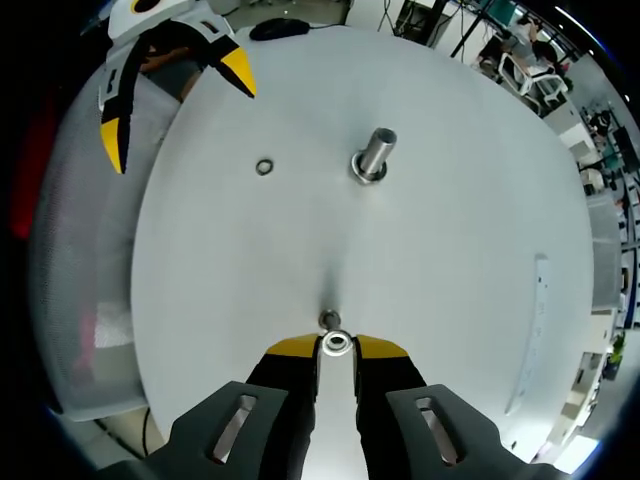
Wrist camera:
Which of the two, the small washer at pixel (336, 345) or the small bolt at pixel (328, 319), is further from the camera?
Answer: small bolt
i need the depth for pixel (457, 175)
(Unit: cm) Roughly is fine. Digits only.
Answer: 22
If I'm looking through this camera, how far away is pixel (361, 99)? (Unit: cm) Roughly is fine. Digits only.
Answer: 23
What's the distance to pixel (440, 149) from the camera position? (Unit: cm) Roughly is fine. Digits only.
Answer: 22
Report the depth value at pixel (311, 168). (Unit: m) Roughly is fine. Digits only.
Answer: 0.20
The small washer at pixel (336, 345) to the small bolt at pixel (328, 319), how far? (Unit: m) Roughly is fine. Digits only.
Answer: 0.06
